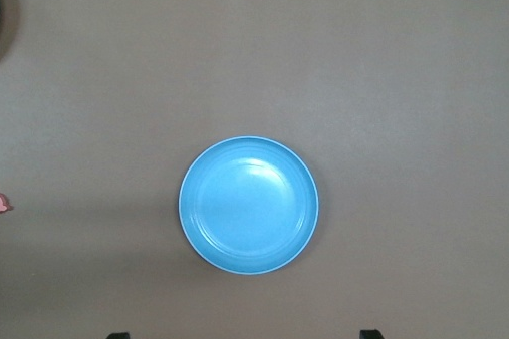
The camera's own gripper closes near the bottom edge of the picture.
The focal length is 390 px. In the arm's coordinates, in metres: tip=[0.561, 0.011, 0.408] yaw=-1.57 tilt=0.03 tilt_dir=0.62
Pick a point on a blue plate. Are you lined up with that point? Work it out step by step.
Blue plate: pixel (248, 205)
Going straight down, the gripper lands at: (267, 211)
Offset right in the picture ≈ -0.027 m
Offset up in the picture ≈ 0.009 m
Picture right, in the arm's axes = (cos(yaw), sin(yaw)) = (cos(-1.57), sin(-1.57)) = (0.001, -1.000)
Picture up, in the arm's axes = (-sin(yaw), cos(yaw)) = (1.000, 0.001)
Move = offset right · picture right + offset up · picture up = -0.027 · (0.001, -1.000) + 0.009 · (1.000, 0.001) = (0.009, 0.027) m
New position = tip + move = (0.561, 0.011) + (0.009, 0.027) = (0.570, 0.038) m
Distance to move = √(0.009² + 0.027²) = 0.028 m
Lined up (within 0.02 m)? 0.028 ≥ 0.02, so no
